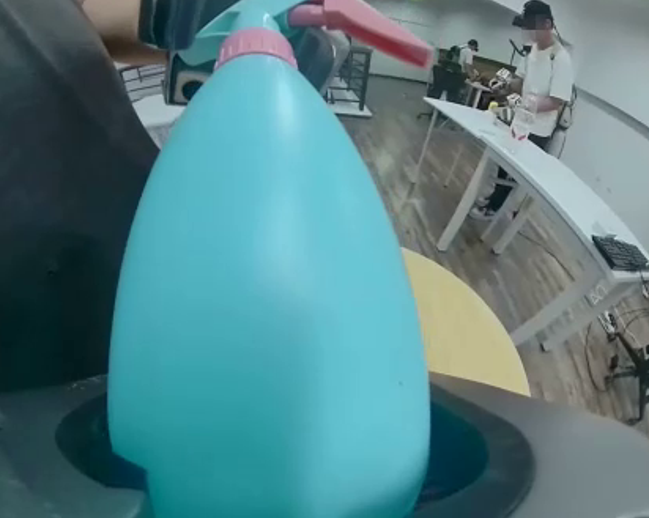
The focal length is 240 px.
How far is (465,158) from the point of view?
3.10 m

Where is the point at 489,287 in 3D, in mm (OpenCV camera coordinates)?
(1201, 211, 1607)

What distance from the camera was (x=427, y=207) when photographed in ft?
7.13

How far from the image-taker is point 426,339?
0.43 metres

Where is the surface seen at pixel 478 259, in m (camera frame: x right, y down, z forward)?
(1.225, 0.009, 1.784)

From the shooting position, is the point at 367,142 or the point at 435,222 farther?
the point at 367,142

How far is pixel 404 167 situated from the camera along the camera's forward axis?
105.06 inches

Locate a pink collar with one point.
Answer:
[255,44]

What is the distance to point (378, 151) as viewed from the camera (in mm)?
2903

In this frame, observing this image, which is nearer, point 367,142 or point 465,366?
point 465,366

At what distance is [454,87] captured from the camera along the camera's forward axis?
3.45 m

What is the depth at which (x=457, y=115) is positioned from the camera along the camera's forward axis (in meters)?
1.45

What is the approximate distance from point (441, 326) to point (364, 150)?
2.90 m

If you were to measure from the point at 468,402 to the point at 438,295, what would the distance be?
439 mm

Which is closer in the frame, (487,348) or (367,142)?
(487,348)

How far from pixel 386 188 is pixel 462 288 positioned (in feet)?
6.51

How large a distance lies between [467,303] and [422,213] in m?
1.77

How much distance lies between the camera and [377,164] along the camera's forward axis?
2648 millimetres
